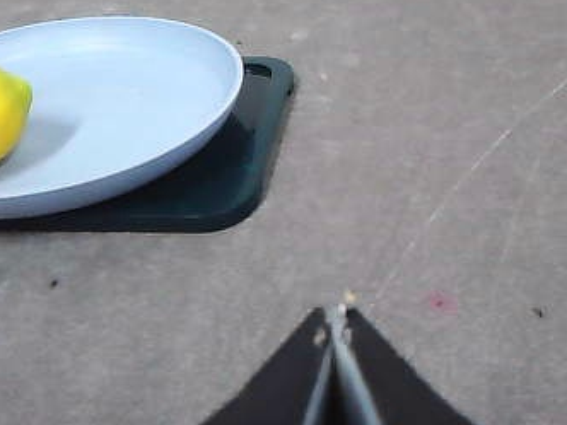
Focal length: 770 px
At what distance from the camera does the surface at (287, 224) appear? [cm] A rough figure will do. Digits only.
35
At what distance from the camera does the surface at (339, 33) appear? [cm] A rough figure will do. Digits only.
52
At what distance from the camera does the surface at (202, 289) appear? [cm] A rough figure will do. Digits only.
32
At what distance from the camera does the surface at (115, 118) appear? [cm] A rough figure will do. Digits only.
42
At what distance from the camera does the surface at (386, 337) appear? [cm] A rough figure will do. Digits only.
29
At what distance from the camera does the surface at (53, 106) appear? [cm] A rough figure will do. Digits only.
44
